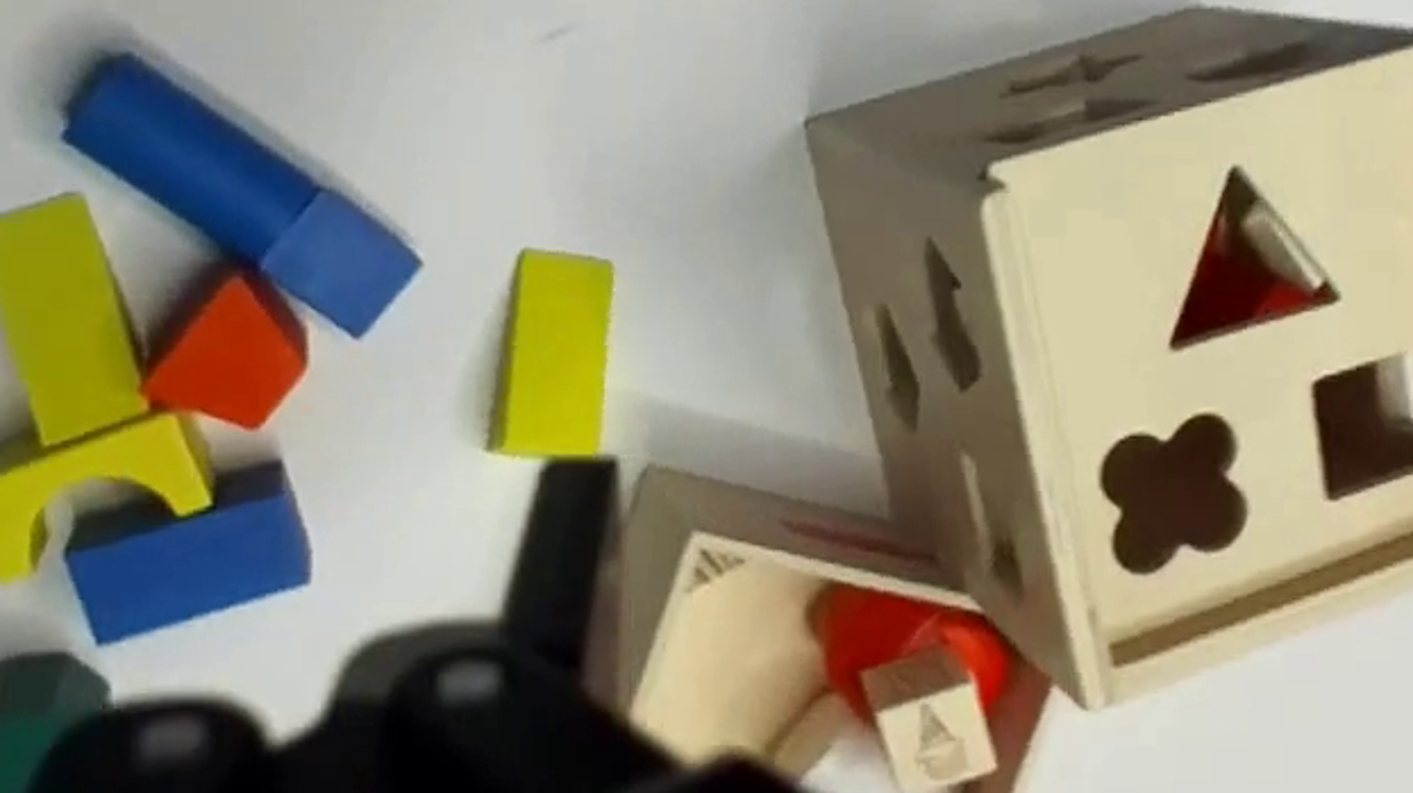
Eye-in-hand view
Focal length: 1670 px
Kindly provide the distance between the red marking at (853, 537) and the small wooden box at (1275, 382).
(1) 14.2 cm
(2) 29.4 cm
(3) 60.9 cm
1
how far is it the orange block at (232, 353) to the little wooden cube at (932, 725)
(1) 12.6 cm
(2) 23.0 cm
2
What does the orange block measure across?
(1) 5.9 cm
(2) 3.6 cm
(3) 9.9 cm
2
